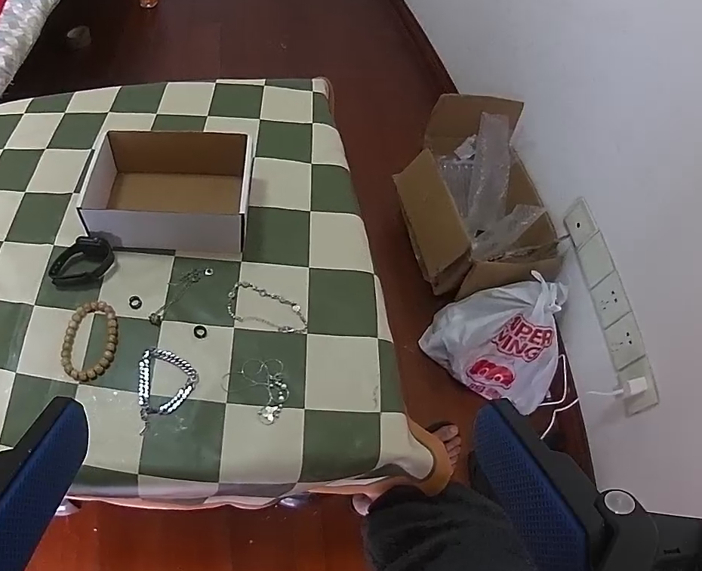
How far is the surface at (463, 383) from me, looking through this camera? Tell me briefly. 937 mm.
Compute the depth of the surface at (426, 361) in camera coordinates. Answer in a sentence. I'd estimate 995 mm.
How much farther than the surface at (519, 459) is the surface at (514, 223) from the camera? Answer in a sentence. I'd say 906 mm.
Can you estimate how far the surface at (463, 383) is from the surface at (519, 459)? Tell me briefly. Looks like 888 mm.
How far away from the viewer does the surface at (425, 496) sit? Tell me briefly. Estimated at 513 mm.
Figure out whether the surface at (217, 20) or the surface at (323, 456) is nearer the camera. Answer in a sentence. The surface at (323, 456) is the nearer one.
Calculate the distance from the surface at (217, 20) to the surface at (425, 496). Tell me briefly. Roughly 1715 mm.
